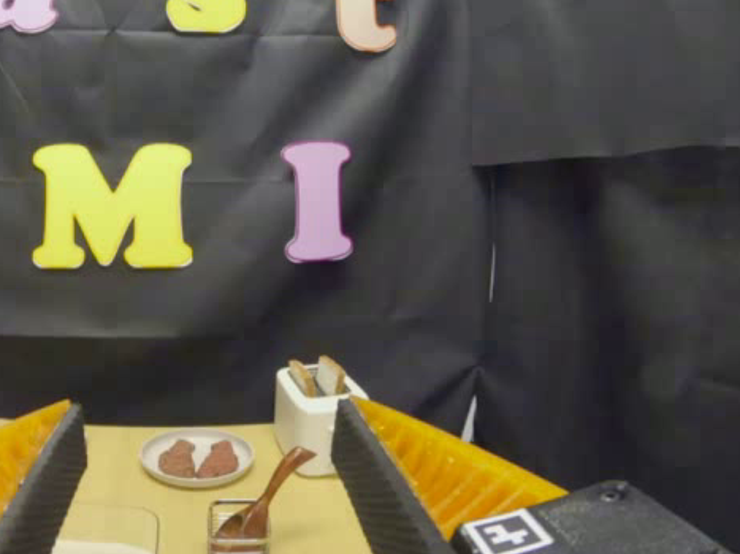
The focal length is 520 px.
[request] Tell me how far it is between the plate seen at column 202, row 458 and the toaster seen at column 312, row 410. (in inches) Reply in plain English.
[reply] The distance separating the plate seen at column 202, row 458 and the toaster seen at column 312, row 410 is roughly 9.4 inches.
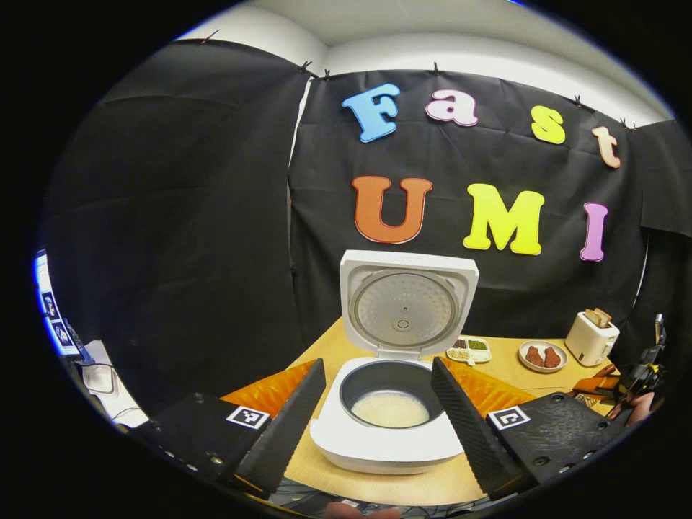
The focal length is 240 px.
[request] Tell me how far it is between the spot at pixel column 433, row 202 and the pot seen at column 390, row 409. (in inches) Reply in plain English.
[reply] The distance separating the spot at pixel column 433, row 202 and the pot seen at column 390, row 409 is roughly 30.9 inches.
